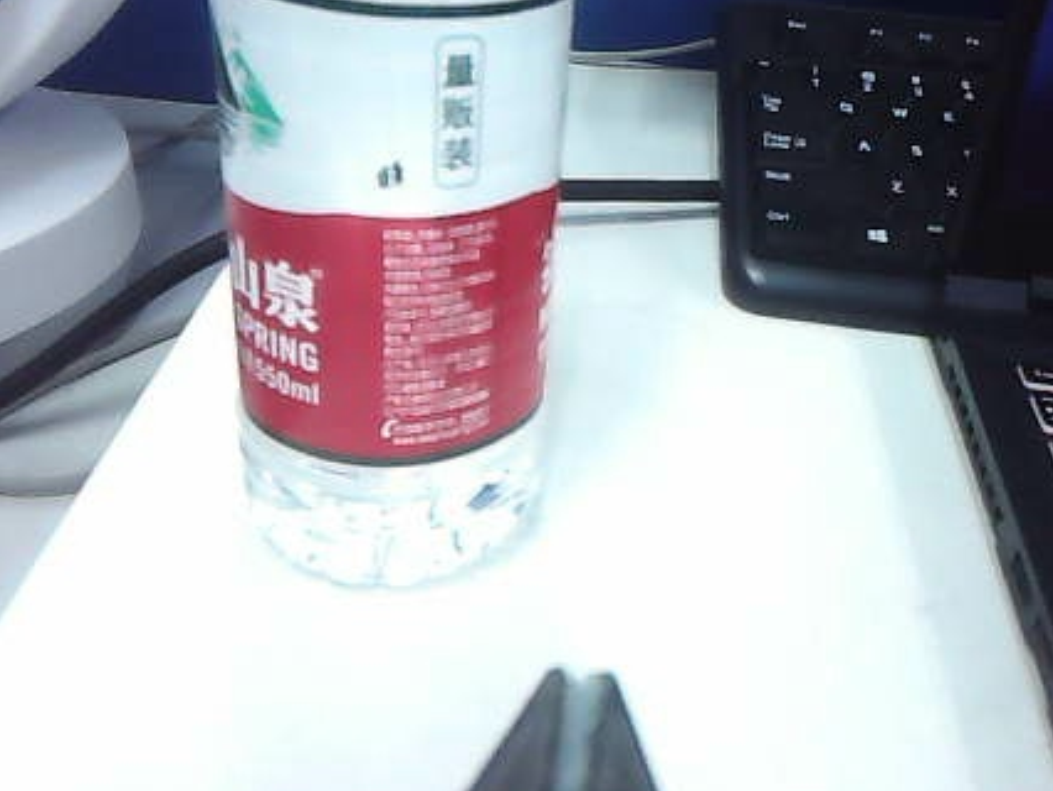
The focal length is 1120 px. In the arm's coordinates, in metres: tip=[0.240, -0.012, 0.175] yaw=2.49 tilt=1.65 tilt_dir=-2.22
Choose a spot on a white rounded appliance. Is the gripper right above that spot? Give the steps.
White rounded appliance: at (1, 8)
Where the gripper would land: below the image
Gap right in the image ≈ -0.202 m
Gap up in the image ≈ 0.272 m
Image right, in the arm's axes = (cos(yaw), sin(yaw)) = (cos(2.49), sin(2.49)) = (-0.795, 0.606)
Image up, in the arm's axes = (-sin(yaw), cos(yaw)) = (-0.606, -0.795)
Move = gap right · image right + gap up · image up = -0.202 · (-0.795, 0.606) + 0.272 · (-0.606, -0.795) = (-0.004, -0.339) m
Target = tip + move = (0.240, -0.012) + (-0.004, -0.339) = (0.236, -0.351) m
Length of the move = √((-0.004)² + (-0.339)²) = 0.339 m
Lined up (within 0.02 m)? 0.339 ≥ 0.02, so no
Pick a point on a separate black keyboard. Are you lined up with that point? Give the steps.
Separate black keyboard: at (866, 156)
Where the gripper would land: below the image
Gap right in the image ≈ 0.073 m
Gap up in the image ≈ 0.292 m
Image right, in the arm's axes = (cos(yaw), sin(yaw)) = (cos(2.49), sin(2.49)) = (-0.795, 0.606)
Image up, in the arm's axes = (-sin(yaw), cos(yaw)) = (-0.606, -0.795)
Move = gap right · image right + gap up · image up = 0.073 · (-0.795, 0.606) + 0.292 · (-0.606, -0.795) = (-0.235, -0.188) m
Target = tip + move = (0.240, -0.012) + (-0.235, -0.188) = (0.005, -0.200) m
Length of the move = √((-0.235)² + (-0.188)²) = 0.301 m
Lined up (within 0.02 m)? 0.301 ≥ 0.02, so no
